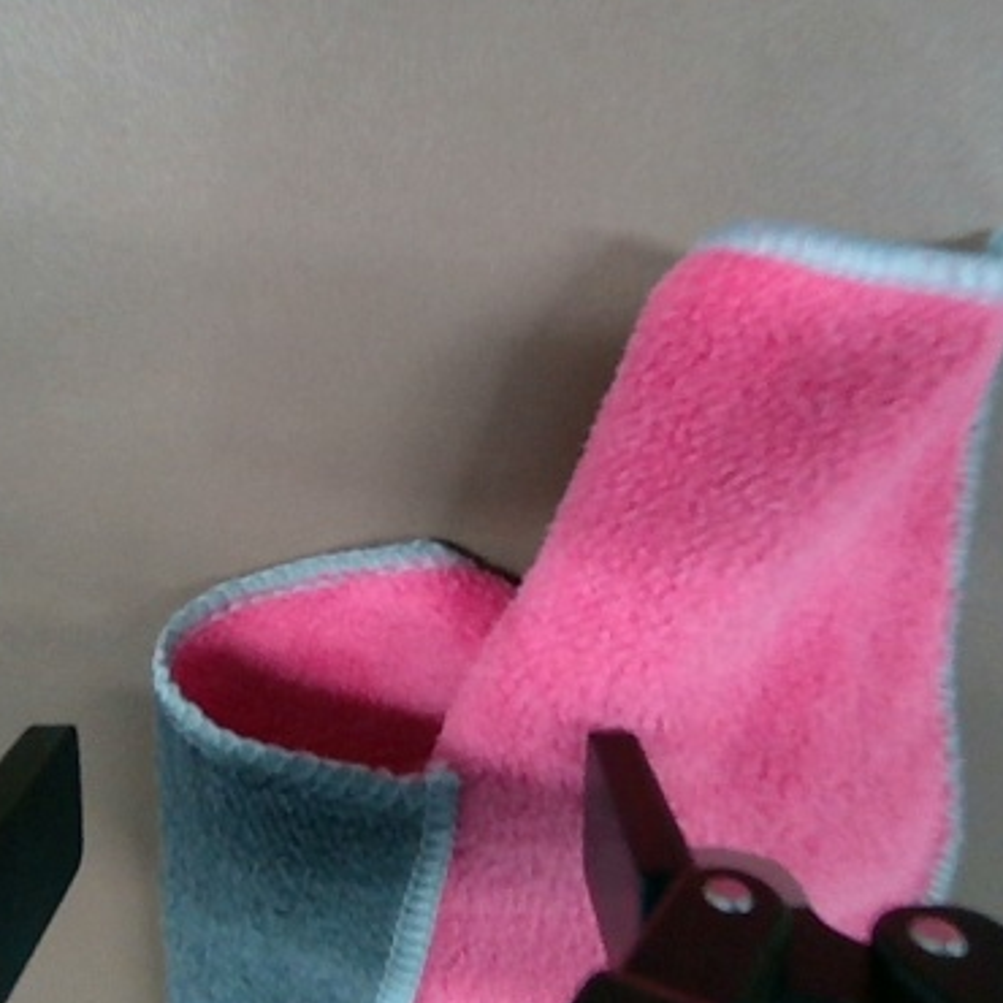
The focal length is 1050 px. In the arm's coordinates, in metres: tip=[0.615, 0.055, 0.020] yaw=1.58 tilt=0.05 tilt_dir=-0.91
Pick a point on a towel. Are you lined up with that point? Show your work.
Towel: at (378, 714)
Spot straight below the gripper: (341, 768)
Error right in the image ≈ 0.004 m
Error up in the image ≈ -0.001 m
Image right, in the arm's axes = (cos(yaw), sin(yaw)) = (cos(1.58), sin(1.58)) = (-0.009, 1.000)
Image up, in the arm's axes = (-sin(yaw), cos(yaw)) = (-1.000, -0.009)
Move = error right × image right + error up × image up = 0.004 × (-0.009, 1.000) + (-0.001) × (-1.000, -0.009) = (0.001, 0.004) m
New position = tip + move = (0.615, 0.055) + (0.001, 0.004) = (0.616, 0.059) m
Distance to move = √(0.001² + 0.004²) = 0.004 m
Lined up (within 0.02 m)? 0.004 < 0.02, so yes
